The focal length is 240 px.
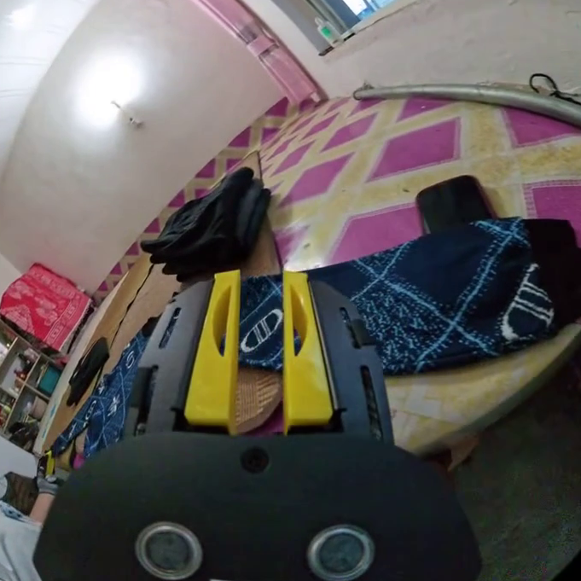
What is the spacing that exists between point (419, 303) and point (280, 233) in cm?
39.0

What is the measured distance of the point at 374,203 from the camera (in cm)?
40.4

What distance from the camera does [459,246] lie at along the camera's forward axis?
226mm

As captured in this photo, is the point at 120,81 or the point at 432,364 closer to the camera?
the point at 432,364

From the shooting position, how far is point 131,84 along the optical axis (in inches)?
50.23

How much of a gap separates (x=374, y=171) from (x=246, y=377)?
1.534 ft

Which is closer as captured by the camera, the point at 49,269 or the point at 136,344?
the point at 136,344

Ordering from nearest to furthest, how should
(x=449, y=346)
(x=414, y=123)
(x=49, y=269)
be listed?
(x=449, y=346) < (x=414, y=123) < (x=49, y=269)

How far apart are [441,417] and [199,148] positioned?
227.3 centimetres

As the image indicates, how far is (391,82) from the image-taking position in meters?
0.70

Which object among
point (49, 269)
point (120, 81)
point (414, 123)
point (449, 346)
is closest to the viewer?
point (449, 346)

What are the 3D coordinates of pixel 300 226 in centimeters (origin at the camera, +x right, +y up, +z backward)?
(2.4, 14.0, -51.8)

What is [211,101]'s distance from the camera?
1539 millimetres

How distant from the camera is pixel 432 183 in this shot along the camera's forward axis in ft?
1.10

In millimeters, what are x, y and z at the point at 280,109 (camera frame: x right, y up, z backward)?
(-48, 1507, -1678)

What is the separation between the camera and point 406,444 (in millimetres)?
173

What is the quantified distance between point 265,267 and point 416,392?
0.36 metres

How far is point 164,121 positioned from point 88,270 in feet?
6.58

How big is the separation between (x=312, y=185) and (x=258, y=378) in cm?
51.3

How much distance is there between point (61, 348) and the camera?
1.91 metres

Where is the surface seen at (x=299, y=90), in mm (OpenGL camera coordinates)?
(109, 1420, -1366)

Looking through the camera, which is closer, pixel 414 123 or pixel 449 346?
pixel 449 346

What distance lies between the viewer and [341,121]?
33.35 inches
